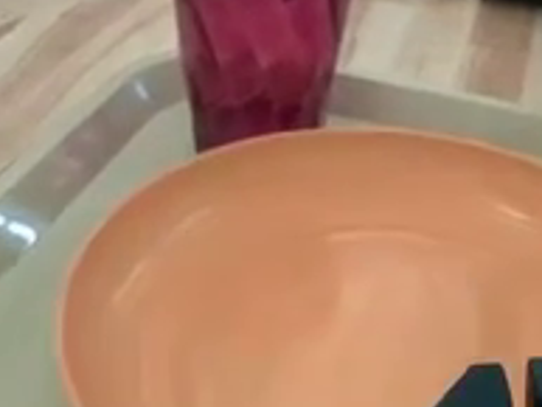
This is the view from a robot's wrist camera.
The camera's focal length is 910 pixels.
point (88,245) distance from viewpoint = 0.354 m
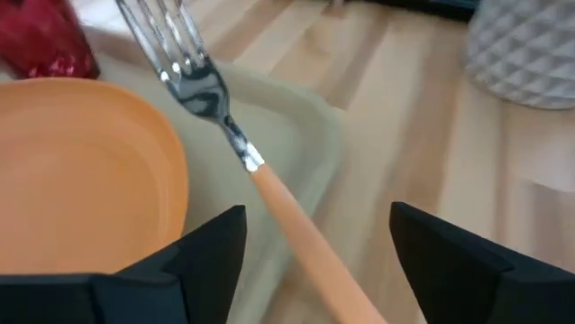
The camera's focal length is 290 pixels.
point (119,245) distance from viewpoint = 0.185 m
